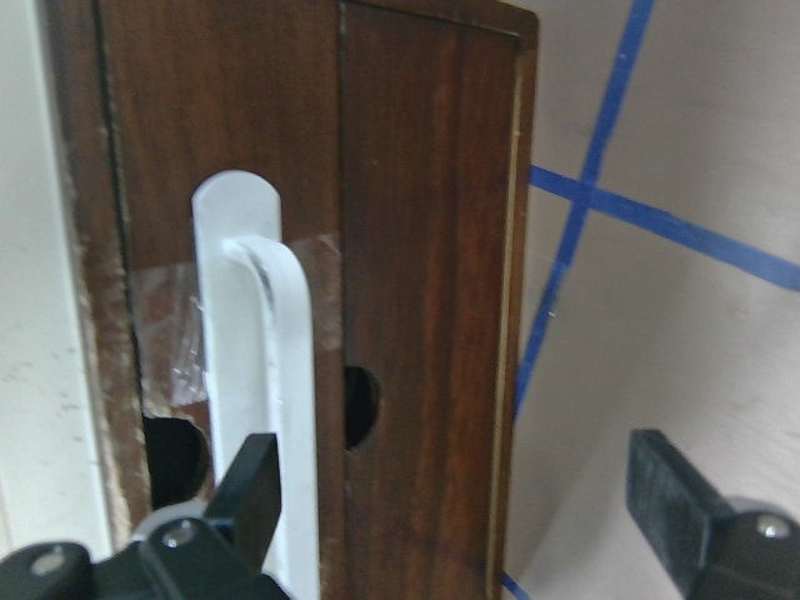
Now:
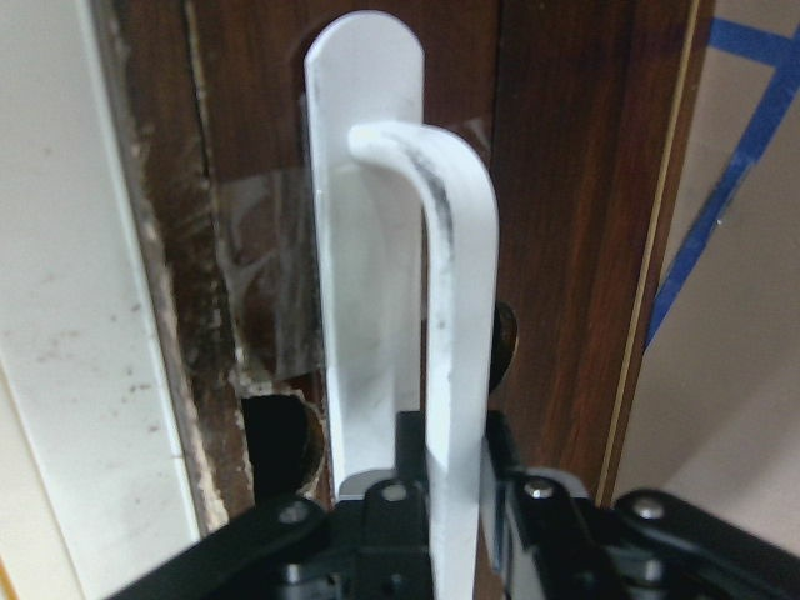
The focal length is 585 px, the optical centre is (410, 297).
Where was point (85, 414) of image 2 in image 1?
[30, 421]
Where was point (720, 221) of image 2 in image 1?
[552, 313]
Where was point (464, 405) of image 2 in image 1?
[294, 424]
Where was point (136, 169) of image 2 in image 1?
[77, 261]
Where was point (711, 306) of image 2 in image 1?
[555, 381]
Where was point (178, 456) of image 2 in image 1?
[94, 462]
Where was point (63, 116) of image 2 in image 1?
[36, 230]
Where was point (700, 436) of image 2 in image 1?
[561, 495]
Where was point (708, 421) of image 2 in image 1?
[564, 481]
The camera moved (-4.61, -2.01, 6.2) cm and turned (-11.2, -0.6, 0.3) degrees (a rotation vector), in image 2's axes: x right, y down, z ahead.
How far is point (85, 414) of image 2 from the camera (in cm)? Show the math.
Same point in image 1: (30, 421)
Lens distortion: small
With the camera's turn undone = (30, 421) rotated by (11.2, 0.6, -0.3) degrees = (47, 306)
Parallax in y = 306 - 414 = -108 px
Pixels from centre = 306 - 297 = 9 px
Depth = (focal length · move down - pixels from centre · move ahead) / parallax = (585 · (-2.01) - 9 · 6.2) / (-108) = (-1175.85 - 55.8) / (-108) = -1231.65 / (-108) = 11.4 cm
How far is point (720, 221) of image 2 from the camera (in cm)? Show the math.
Same point in image 1: (552, 313)
Lens distortion: small
With the camera's turn undone = (552, 313) rotated by (11.2, 0.6, -0.3) degrees = (560, 197)
Parallax in x = 560 - 720 = -160 px
Pixels from centre = 560 - 410 = 150 px
Depth = (focal length · move right - pixels from centre · move ahead) / parallax = (585 · (-4.61) - 150 · 6.2) / (-160) = (-2696.85 - 930) / (-160) = -3626.85 / (-160) = 22.7 cm
